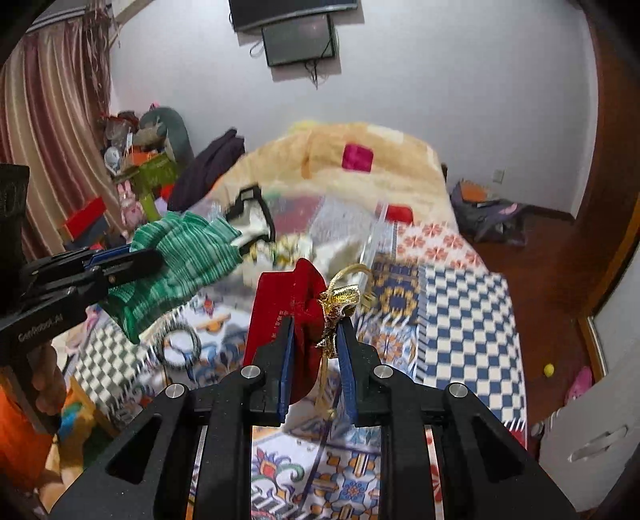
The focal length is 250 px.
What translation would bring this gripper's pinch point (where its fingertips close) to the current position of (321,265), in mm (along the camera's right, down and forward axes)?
(8, -36, 116)

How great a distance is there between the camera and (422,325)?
0.238m

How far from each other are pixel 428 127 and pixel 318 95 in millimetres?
684

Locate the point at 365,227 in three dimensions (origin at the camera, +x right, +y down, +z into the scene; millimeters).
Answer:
(103, -74, 468)

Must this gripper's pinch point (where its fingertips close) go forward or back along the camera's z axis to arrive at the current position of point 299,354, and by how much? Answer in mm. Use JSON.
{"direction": "back", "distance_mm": 21}

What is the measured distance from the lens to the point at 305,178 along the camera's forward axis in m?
0.667

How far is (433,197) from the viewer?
57.8 cm

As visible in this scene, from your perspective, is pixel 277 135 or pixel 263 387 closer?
pixel 263 387

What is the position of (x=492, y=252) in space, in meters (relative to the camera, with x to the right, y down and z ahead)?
(0.972, -0.069, 1.079)

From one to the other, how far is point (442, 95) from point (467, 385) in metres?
1.509

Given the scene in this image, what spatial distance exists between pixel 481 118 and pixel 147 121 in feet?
7.601

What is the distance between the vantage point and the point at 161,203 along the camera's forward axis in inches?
42.21

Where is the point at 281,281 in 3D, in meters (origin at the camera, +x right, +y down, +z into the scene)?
(-0.018, 0.010, 0.145)

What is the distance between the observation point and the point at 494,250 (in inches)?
42.70

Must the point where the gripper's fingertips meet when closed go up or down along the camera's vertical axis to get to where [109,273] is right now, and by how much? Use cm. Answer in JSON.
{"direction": "up", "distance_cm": 3.2}

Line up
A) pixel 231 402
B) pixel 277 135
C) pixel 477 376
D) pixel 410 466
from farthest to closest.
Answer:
pixel 277 135 → pixel 477 376 → pixel 231 402 → pixel 410 466

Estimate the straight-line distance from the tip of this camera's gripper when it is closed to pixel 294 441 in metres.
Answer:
0.111

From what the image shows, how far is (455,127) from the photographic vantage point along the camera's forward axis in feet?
3.718

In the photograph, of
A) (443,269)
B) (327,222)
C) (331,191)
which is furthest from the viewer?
(331,191)

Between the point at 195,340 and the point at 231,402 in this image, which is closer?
the point at 231,402

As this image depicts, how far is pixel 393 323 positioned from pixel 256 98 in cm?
160.0

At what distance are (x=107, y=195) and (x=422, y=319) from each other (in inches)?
80.78

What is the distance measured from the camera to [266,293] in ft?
0.467

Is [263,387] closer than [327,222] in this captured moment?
Yes

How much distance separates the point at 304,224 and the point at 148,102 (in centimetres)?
200.7

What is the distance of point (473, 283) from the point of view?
0.892ft

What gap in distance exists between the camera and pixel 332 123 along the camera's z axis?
4.361 ft
